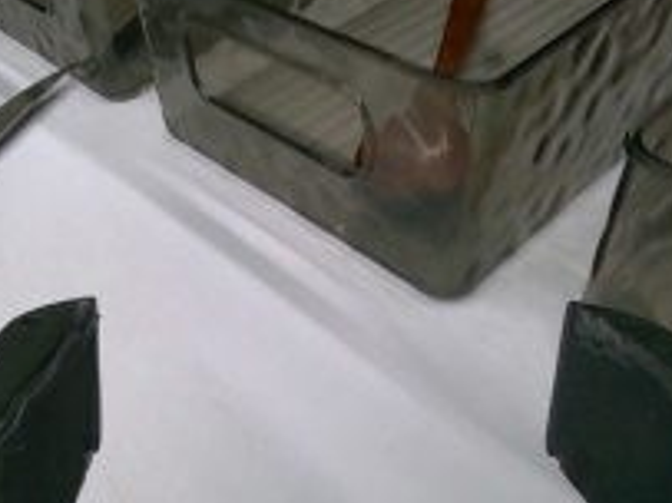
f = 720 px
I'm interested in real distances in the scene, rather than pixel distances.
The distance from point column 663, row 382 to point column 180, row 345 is 161 millimeters.
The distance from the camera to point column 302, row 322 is 224 millimeters.
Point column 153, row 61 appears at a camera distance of 271 millimeters.
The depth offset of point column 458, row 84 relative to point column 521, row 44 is -162 millimeters.
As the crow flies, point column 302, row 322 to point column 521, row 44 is 187 millimeters.
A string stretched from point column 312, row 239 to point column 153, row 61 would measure 94 millimeters.
